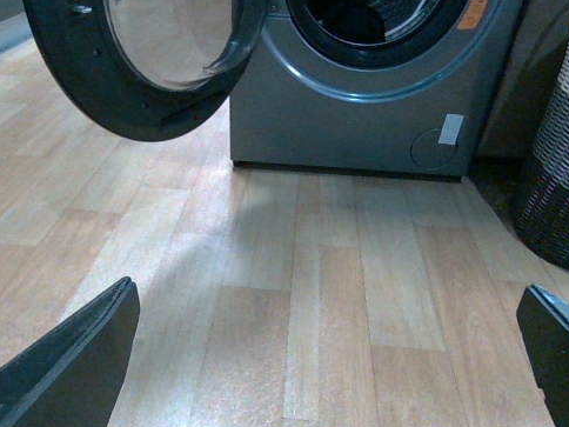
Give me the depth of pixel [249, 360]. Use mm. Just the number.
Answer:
728
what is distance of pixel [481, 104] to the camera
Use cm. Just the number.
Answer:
104.7
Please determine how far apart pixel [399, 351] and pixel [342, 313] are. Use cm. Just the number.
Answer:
11.5
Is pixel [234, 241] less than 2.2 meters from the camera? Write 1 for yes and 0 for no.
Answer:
1
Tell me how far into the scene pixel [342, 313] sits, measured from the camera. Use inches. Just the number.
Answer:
32.6
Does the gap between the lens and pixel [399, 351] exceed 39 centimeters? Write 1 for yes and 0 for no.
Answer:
1
